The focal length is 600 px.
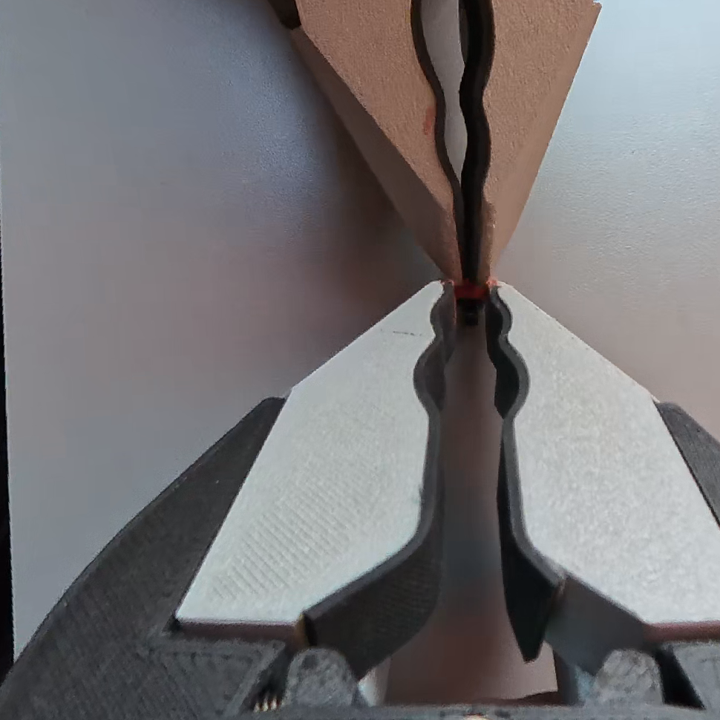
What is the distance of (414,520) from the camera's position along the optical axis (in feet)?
0.249

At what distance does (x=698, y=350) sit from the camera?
5.55 inches

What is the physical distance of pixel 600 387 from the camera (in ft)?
0.306

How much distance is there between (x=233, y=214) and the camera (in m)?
0.171

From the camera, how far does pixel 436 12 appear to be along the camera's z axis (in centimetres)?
17.5

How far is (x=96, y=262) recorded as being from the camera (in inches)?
6.84

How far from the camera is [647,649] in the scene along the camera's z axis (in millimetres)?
59

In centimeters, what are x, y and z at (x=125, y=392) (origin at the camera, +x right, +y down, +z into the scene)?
(-5.5, 0.8, 16.5)

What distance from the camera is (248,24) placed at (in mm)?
183

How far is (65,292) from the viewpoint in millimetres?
173
